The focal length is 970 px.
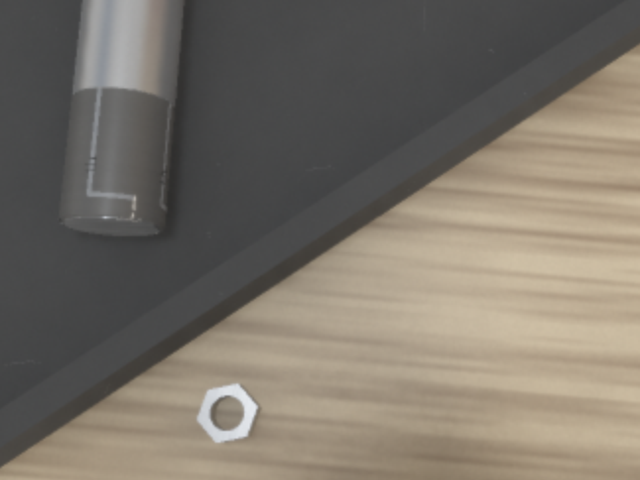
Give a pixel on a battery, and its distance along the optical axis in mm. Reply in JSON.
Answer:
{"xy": [127, 61], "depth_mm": 178}

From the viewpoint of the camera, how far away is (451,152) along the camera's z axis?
177mm

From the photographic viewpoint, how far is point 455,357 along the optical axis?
18.2 centimetres

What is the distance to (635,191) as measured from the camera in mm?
185

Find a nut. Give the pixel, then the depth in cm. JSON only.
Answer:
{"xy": [211, 408], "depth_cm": 18.1}

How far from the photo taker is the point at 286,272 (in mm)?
184

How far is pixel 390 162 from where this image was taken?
0.577 ft

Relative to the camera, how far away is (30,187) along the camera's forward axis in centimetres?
19.4
